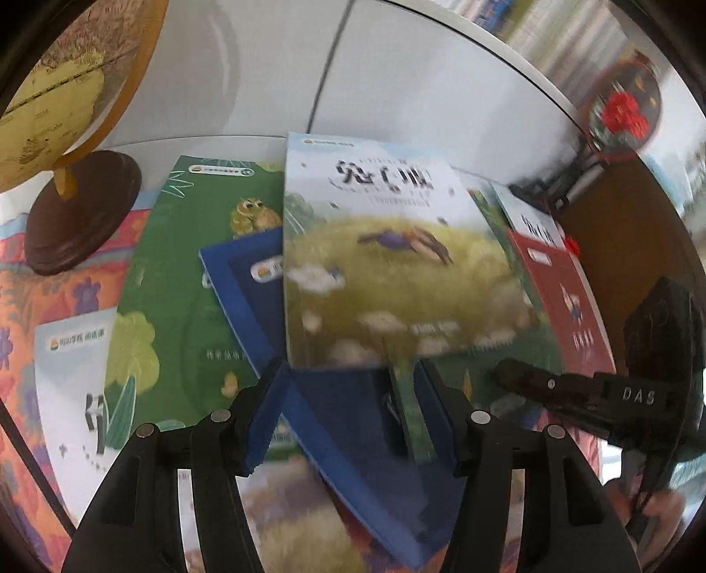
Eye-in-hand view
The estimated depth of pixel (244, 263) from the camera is 16.6 cm.
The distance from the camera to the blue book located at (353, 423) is 13.4 cm.
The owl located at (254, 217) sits 18.9 cm from the camera.
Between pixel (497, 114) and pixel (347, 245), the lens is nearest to pixel (347, 245).
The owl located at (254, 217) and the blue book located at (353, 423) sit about 15.6 cm from each other.
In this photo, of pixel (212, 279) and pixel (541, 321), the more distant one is pixel (541, 321).
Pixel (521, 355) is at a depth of 18.0 cm.
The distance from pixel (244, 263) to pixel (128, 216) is 12.1 cm.
